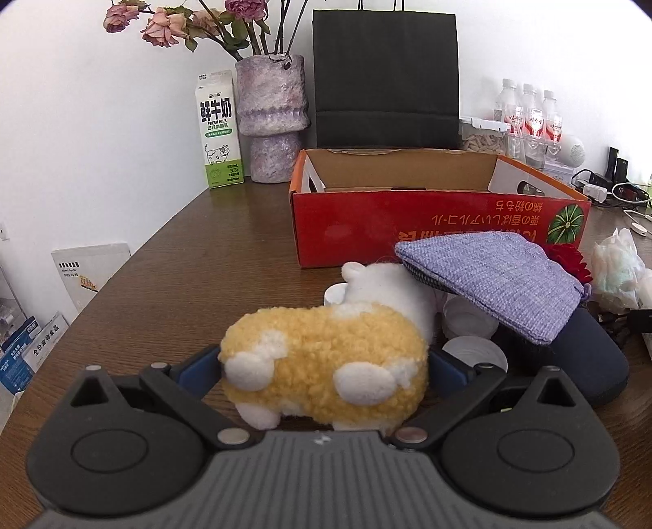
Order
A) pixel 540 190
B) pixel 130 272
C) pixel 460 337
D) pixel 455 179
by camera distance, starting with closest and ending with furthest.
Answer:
pixel 460 337, pixel 130 272, pixel 540 190, pixel 455 179

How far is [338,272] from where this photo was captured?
26.9 centimetres

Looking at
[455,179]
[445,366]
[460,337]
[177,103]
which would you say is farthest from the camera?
[177,103]

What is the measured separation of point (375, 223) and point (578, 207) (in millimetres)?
230

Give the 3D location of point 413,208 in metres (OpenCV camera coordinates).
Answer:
(0.074, -0.053, 0.240)

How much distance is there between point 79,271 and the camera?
0.80 meters

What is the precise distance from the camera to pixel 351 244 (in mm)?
261

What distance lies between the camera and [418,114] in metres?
0.46

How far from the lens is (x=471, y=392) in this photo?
0.248 feet

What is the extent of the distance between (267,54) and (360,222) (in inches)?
15.09

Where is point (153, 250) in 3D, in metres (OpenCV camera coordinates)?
(-0.212, -0.028, 0.336)

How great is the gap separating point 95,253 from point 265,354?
95.4 centimetres

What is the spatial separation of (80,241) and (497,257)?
42.22 inches

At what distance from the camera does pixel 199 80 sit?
464 mm

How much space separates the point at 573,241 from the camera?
0.838ft

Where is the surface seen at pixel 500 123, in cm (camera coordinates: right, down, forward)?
(32.5, -27.5, 44.3)

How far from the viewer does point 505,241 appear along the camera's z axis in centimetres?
19.6

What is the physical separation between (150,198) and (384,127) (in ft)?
1.92

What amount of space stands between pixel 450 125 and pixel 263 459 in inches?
21.82

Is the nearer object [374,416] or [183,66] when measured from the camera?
[374,416]

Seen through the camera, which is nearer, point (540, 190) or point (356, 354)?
point (356, 354)

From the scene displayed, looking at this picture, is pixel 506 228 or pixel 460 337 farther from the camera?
pixel 506 228

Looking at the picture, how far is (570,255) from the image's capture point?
199 millimetres
